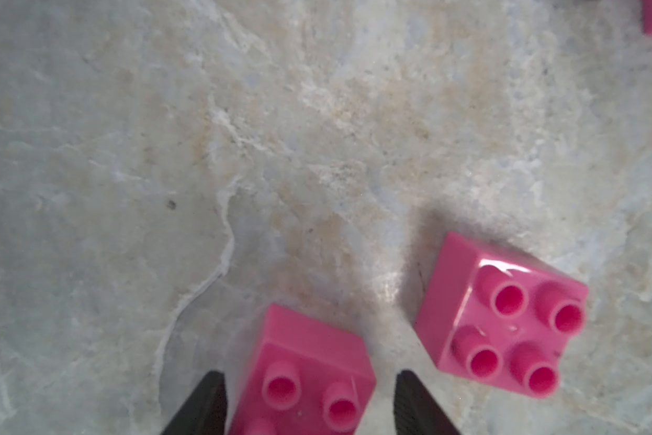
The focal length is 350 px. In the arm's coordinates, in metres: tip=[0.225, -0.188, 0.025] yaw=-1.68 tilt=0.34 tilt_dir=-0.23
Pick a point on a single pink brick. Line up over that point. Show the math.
Single pink brick: at (299, 403)
Spot straight below the gripper: (312, 383)
Offset right in the image ≈ -0.003 m
Offset up in the image ≈ 0.001 m
Image right, in the arm's axes = (cos(yaw), sin(yaw)) = (cos(-1.68), sin(-1.68)) = (-0.109, -0.994)
Image up, in the arm's axes = (-sin(yaw), cos(yaw)) = (0.994, -0.109)
Move = offset right * image right + offset up * image up = -0.003 * (-0.109, -0.994) + 0.001 * (0.994, -0.109) = (0.001, 0.003) m
New position = tip + move = (0.225, -0.188) + (0.001, 0.003) = (0.226, -0.185) m
Distance to move = sqrt(0.001^2 + 0.003^2) = 0.003 m
Already lined up (within 0.02 m)? 0.003 < 0.02, so yes
